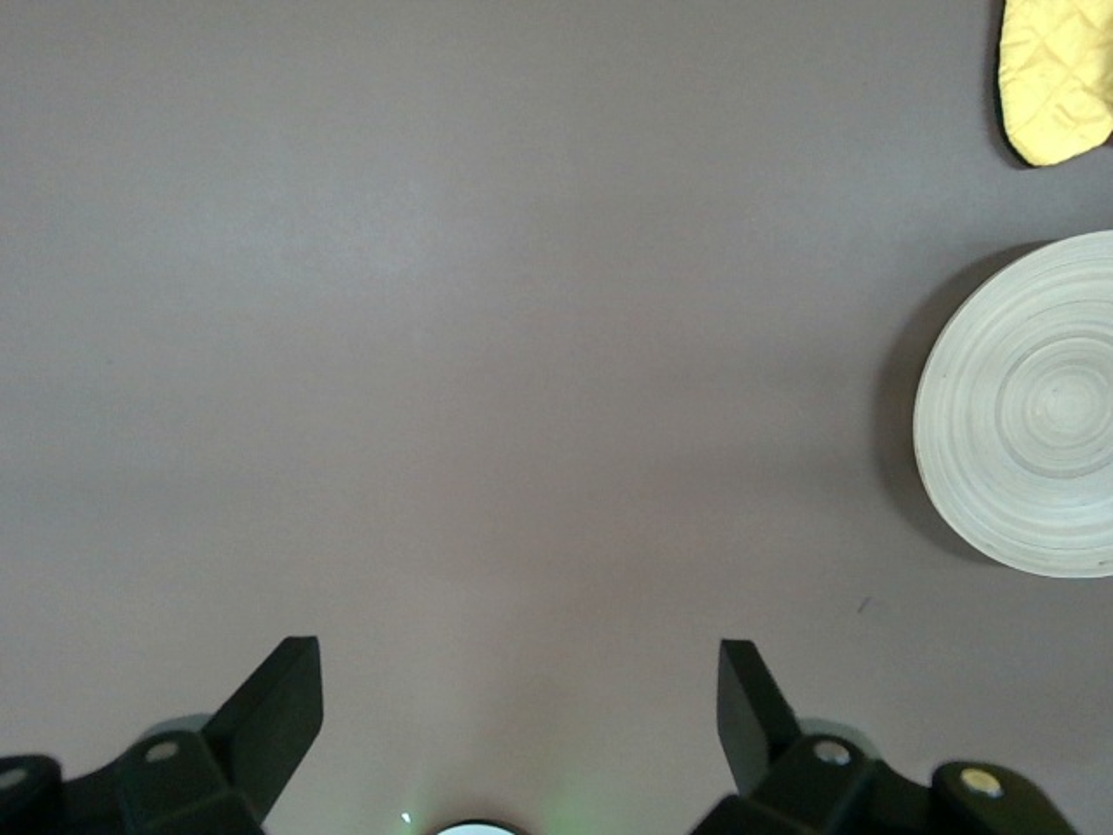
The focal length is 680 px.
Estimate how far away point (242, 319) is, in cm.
61.1
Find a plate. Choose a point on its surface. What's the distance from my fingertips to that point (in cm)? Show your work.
Where the fingertips would meet: pixel (519, 680), depth ≈ 16.4 cm
Plate: pixel (1014, 399), depth ≈ 58.6 cm
Forward = object depth - fingertip depth = 58.6 - 16.4 = 42.2 cm
Right of the fingertips ≈ 40.7 cm
Down from the fingertips ≈ -8.5 cm
Straight-line distance = √(forward² + right² + down²) = √(42.2² + 40.7² + (-8.5)²) = 59.2 cm
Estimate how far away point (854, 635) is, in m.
0.659
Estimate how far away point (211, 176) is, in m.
0.588
